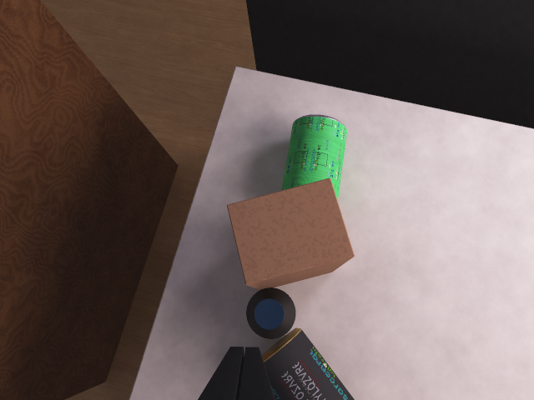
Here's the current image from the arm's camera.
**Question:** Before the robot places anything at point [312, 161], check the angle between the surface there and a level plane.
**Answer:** 4°

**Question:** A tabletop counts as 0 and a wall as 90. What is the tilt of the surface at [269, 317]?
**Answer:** 0°

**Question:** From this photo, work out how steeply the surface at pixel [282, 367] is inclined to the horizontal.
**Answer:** 7°

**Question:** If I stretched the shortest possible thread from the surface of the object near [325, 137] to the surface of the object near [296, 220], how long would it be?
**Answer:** 1.3 cm

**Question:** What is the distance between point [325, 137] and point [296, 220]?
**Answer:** 18.7 cm

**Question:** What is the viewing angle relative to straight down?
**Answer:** 14°

